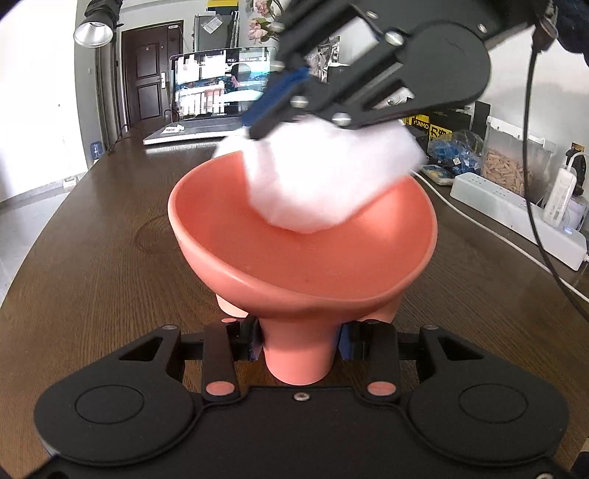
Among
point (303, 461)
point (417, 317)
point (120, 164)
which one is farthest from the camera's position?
point (120, 164)

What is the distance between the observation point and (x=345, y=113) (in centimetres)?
11.9

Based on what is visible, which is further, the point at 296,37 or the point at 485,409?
the point at 296,37

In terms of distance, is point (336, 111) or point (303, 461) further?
point (336, 111)

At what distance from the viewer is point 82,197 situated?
312mm

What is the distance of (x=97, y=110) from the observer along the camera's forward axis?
2.54 meters

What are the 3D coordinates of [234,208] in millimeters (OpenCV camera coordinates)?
(-40, -20, 154)

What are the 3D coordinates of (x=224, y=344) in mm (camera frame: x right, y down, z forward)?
(-25, 32, 80)

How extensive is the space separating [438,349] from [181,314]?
0.494ft

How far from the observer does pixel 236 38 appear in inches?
95.99

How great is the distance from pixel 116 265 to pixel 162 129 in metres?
0.54

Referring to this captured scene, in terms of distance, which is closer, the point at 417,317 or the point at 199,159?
the point at 417,317

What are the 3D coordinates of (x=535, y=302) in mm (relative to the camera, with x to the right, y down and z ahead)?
(206, 53, 176)

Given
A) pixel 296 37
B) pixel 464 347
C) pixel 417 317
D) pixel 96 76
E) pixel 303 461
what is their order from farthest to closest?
pixel 96 76 → pixel 417 317 → pixel 296 37 → pixel 464 347 → pixel 303 461

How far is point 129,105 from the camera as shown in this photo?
3.21 meters

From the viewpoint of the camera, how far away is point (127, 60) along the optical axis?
113.80 inches

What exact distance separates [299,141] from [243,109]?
2.271 feet

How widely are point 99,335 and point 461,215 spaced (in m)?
0.38

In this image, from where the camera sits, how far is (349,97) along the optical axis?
0.392 ft

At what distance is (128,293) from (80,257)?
93mm

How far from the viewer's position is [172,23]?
278.4cm

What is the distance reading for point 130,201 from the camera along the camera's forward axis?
29.5cm

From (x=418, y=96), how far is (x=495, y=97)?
0.54 metres
